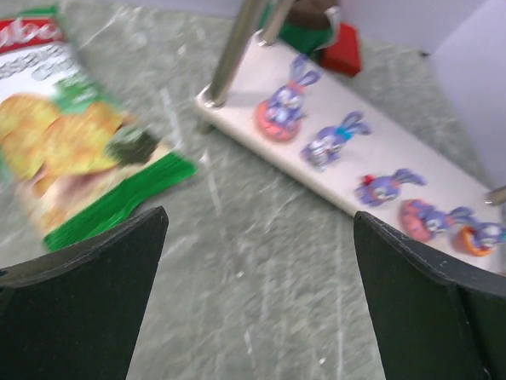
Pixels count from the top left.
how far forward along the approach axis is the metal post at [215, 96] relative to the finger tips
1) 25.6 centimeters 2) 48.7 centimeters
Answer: 1)
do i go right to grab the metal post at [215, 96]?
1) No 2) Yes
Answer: 1)
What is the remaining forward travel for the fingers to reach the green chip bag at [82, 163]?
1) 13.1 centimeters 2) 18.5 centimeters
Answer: 1)
